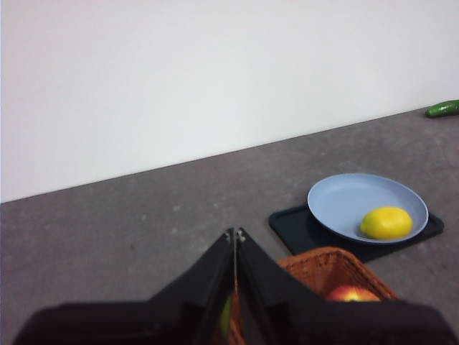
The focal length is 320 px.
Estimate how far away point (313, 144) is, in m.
0.887
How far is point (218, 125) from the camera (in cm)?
85.5
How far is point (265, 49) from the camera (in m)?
0.811
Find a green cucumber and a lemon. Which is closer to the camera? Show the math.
Green cucumber: at (444, 108), depth: about 96.8 cm
Lemon: at (387, 222), depth: about 50.7 cm
Depths: 50.7 < 96.8
Closer: lemon
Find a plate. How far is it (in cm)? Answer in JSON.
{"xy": [344, 200], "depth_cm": 64.0}
